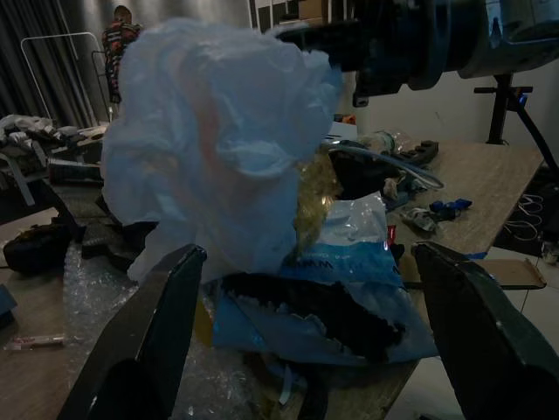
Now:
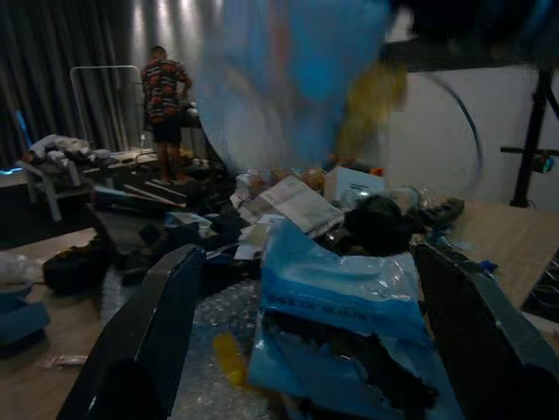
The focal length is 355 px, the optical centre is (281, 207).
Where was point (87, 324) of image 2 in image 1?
[58, 302]
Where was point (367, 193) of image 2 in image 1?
[339, 142]
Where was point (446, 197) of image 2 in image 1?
[420, 140]
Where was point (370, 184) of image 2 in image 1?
[343, 132]
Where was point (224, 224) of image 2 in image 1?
hidden
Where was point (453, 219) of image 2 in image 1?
[427, 160]
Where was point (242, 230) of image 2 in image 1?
hidden
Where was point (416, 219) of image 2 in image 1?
[388, 162]
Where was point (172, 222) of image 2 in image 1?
hidden
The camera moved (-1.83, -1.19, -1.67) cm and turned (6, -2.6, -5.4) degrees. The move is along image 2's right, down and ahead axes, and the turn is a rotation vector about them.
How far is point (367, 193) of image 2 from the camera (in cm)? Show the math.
Same point in image 1: (339, 142)
Lens distortion: small
With the camera's turn undone = (339, 142) rotated by (-6, 2.6, 5.4) degrees = (359, 186)
Disparity in x = 359 − 367 = -8 px, too small to triangulate
Estimated depth ≈ 68.0 cm
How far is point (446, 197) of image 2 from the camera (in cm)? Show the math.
Same point in image 1: (420, 140)
Lens distortion: small
With the camera's turn undone = (420, 140) rotated by (-6, 2.6, 5.4) degrees = (441, 191)
Disparity in y = 191 − 197 = -6 px, too small to triangulate
Estimated depth ≈ 76.5 cm
